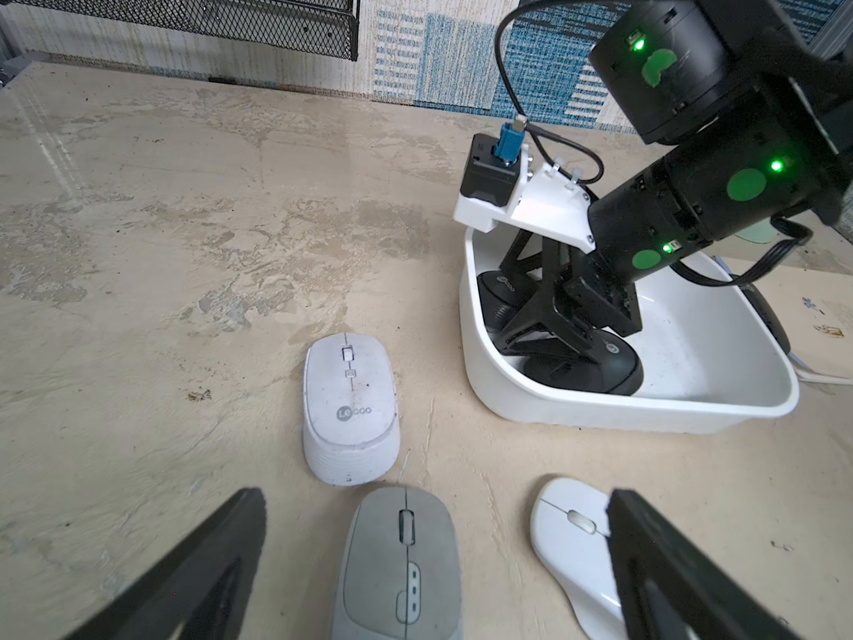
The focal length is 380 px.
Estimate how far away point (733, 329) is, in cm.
32.4
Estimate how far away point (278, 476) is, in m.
0.217
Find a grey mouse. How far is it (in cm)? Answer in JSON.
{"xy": [401, 563], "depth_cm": 17.8}
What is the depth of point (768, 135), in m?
0.161
